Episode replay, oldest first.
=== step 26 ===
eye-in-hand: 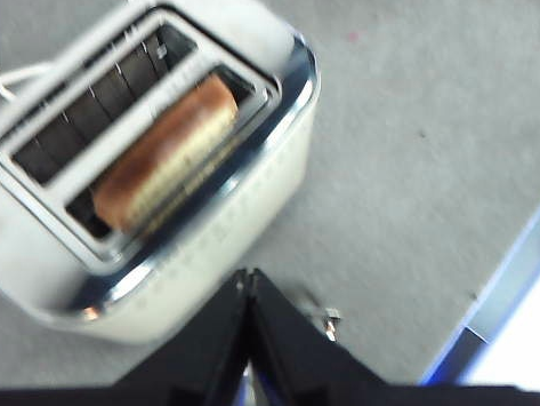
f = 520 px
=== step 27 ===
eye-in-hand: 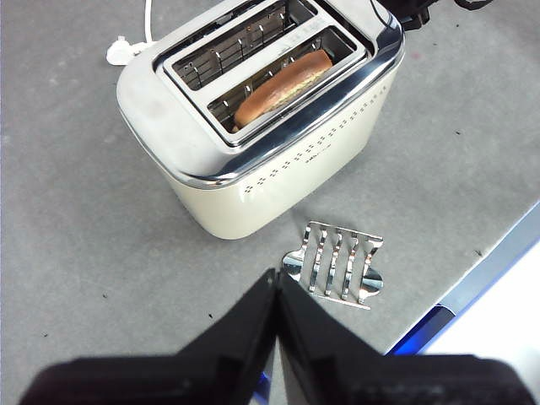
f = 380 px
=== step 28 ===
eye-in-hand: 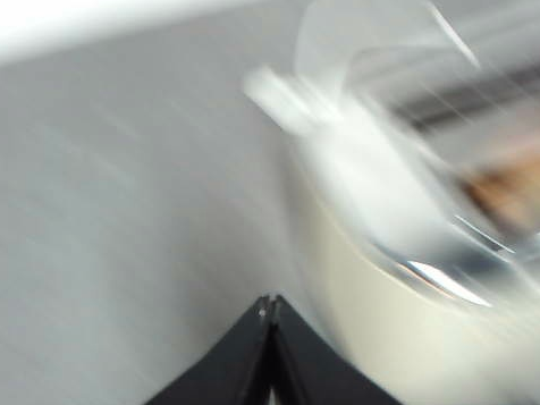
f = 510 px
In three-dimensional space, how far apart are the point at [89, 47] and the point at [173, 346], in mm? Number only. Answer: 454
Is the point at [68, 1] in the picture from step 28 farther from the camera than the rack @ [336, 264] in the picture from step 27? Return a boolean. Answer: True
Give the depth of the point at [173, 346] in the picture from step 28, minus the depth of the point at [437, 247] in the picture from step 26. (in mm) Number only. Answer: -65
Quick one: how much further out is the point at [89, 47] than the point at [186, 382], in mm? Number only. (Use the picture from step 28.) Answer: 609
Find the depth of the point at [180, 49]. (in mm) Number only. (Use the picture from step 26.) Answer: 364
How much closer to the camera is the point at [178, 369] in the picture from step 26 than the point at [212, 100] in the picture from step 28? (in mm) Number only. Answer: 539
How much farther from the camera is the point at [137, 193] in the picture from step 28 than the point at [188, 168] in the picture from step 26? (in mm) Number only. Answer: 225
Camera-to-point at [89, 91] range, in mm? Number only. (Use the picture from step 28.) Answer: 646
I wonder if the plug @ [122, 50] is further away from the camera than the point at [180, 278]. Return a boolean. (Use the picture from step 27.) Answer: True
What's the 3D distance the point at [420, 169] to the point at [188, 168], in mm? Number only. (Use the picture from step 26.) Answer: 285
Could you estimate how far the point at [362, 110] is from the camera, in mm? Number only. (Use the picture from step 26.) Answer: 539
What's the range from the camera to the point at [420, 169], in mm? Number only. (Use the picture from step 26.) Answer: 517
